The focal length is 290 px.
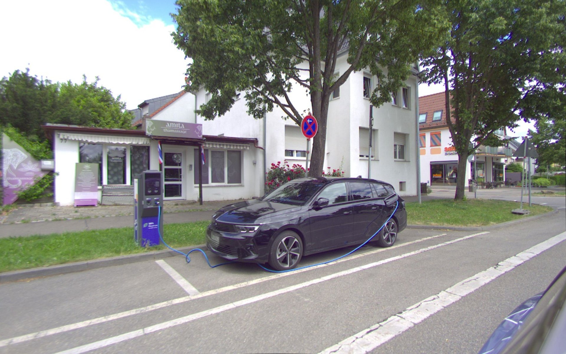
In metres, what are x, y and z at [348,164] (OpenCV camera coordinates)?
(3.66, -0.46, 15.35)

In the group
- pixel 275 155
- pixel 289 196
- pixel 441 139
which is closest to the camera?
pixel 289 196

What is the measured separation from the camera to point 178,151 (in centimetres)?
1246

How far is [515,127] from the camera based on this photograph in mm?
14567

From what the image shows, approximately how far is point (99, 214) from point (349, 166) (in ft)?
37.1

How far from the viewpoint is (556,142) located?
105 ft

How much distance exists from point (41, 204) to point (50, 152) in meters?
1.71

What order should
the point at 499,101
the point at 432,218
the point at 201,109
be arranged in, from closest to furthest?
the point at 201,109
the point at 432,218
the point at 499,101

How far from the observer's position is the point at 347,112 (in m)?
15.4

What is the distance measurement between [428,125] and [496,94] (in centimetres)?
2003

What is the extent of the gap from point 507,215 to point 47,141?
16286mm

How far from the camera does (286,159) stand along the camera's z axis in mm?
14956

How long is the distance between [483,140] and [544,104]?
9.78ft

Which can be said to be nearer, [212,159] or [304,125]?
[304,125]

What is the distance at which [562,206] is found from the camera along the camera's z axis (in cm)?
1471

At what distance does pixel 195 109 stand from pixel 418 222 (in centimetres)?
713

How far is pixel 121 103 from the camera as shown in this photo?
69.4ft

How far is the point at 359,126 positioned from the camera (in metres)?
15.7

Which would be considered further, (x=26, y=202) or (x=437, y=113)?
(x=437, y=113)

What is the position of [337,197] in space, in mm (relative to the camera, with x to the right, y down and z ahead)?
(1276, 506, 6464)

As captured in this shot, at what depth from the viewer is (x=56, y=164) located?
10038 millimetres

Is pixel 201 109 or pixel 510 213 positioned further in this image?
pixel 510 213

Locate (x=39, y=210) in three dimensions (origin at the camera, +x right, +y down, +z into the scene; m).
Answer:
(-7.38, 1.08, 9.00)
